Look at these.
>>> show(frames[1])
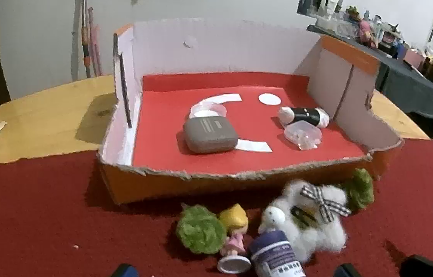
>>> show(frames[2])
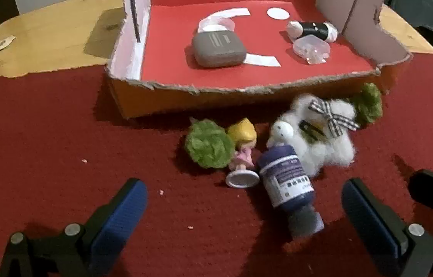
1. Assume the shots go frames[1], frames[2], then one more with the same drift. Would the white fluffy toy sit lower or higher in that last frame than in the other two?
Higher
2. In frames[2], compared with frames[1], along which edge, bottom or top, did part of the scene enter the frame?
Bottom
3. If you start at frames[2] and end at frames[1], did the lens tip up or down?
Up
